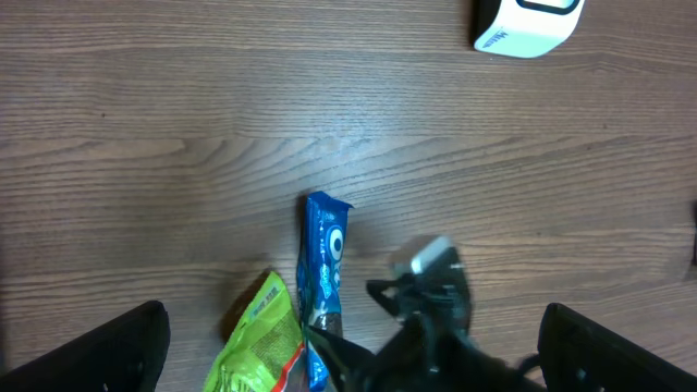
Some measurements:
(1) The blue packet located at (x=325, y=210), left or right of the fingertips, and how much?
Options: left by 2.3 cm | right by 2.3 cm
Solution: left by 2.3 cm
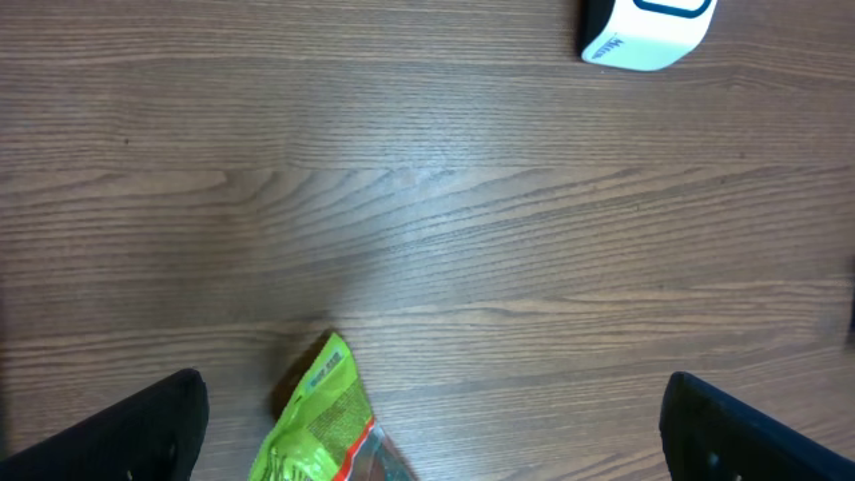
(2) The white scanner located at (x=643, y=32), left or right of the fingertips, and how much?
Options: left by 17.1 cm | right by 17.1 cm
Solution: right by 17.1 cm
